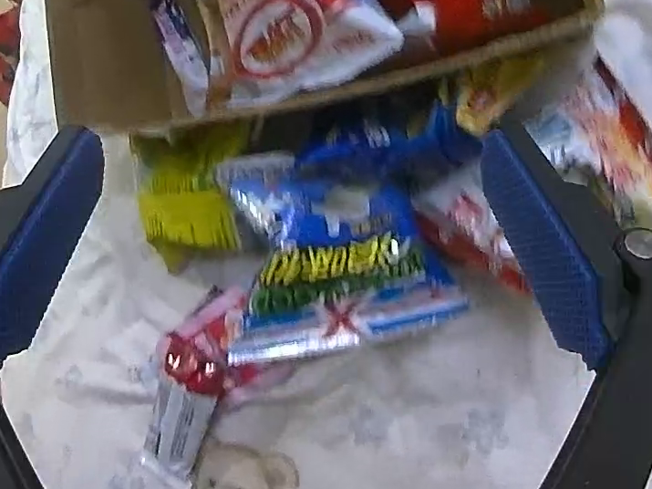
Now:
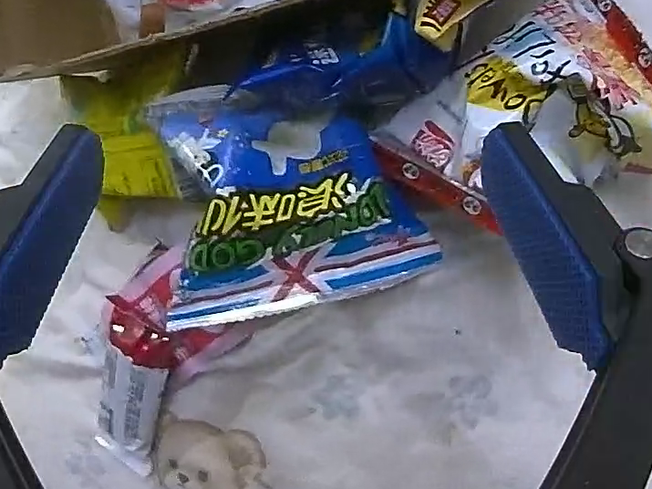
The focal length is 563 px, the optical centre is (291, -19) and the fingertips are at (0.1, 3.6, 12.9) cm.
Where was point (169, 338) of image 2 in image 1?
[221, 370]
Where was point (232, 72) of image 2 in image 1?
[295, 144]
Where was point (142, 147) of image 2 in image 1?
[209, 202]
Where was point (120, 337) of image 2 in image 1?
[175, 368]
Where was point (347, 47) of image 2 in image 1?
[397, 127]
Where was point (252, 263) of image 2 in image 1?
[305, 308]
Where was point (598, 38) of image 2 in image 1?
[610, 128]
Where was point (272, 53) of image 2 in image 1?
[332, 130]
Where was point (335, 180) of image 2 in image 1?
[380, 238]
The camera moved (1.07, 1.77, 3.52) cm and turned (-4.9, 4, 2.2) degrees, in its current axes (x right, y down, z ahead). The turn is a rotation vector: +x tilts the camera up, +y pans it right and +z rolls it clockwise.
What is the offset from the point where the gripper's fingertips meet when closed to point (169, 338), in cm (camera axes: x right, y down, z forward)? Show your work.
Match in image 1: (221, 370)
Lens distortion: too large to triangulate
Depth by eye ~ 22.3 cm
Right of the camera ~ -5.8 cm
Down from the camera ~ 16.9 cm
From the fingertips = (right, down, depth) - fingertips = (-5.8, 16.9, 22.3) - (0.1, 3.6, 12.9) = (-5.9, 13.3, 9.4) cm
Between the fingers? no
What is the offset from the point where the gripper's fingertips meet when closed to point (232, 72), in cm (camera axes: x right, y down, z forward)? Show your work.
Match in image 1: (295, 144)
Lens distortion: small
Corrected for the turn = (295, 144) rotated by (4.9, -4, -2.2) degrees = (261, 94)
Parallax in x = 261 - 232 = 29 px
Pixels from centre = 261 - 291 = -30 px
Depth = (focal length * move right - pixels from centre * move ahead) / parallax = (563 * 1.07 - (-30) * 3.52) / 29 = (602.41 - (-105.6)) / 29 = 708.01 / 29 = 24.4 cm
Right of the camera = (x - centre x) * depth / focal length = (232 - 291) * 24.4 / 563 = -2.6 cm
Down from the camera = (y - centre y) * depth / focal length = (72 - (-19)) * 24.4 / 563 = 3.9 cm
From the fingertips = (right, down, depth) - fingertips = (-2.6, 3.9, 24.4) - (0.1, 3.6, 12.9) = (-2.7, 0.3, 11.5) cm
Between the fingers? no
